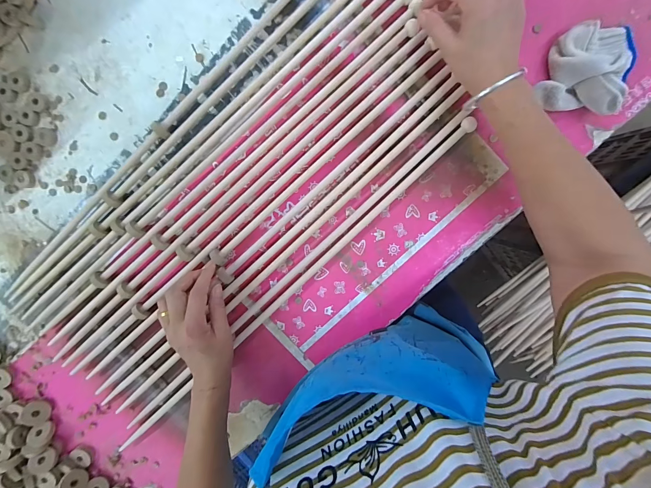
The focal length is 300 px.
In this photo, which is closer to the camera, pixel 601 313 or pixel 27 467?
pixel 601 313

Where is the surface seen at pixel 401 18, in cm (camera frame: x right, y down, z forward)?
(9.6, -28.4, 37.9)

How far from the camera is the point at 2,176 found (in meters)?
0.43

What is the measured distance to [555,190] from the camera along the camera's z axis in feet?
1.00

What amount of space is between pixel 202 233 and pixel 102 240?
0.15 meters

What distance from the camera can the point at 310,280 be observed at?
0.44 meters

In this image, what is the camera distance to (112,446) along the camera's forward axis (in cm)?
49.5

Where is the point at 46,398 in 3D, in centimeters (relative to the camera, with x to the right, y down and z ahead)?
(-44.7, 24.7, 48.1)

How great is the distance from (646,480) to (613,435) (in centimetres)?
2.9

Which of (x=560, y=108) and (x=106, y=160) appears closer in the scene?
(x=560, y=108)

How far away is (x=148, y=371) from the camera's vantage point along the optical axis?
0.47 meters

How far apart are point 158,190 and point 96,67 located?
18.7 cm

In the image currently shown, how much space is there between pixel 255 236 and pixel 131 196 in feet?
0.61

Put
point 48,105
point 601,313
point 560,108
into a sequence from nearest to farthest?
point 601,313 → point 560,108 → point 48,105

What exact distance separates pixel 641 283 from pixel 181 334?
463mm

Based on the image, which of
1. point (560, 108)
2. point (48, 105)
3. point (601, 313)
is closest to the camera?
point (601, 313)

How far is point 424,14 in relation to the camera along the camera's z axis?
0.35 m

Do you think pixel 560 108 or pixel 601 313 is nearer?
pixel 601 313

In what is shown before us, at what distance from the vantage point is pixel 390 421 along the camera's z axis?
10.15 inches

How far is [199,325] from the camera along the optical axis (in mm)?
374

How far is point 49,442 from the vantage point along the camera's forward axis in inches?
18.76

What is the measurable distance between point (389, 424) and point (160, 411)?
1.300 ft

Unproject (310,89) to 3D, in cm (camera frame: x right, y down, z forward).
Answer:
(-2.1, -20.8, 40.5)
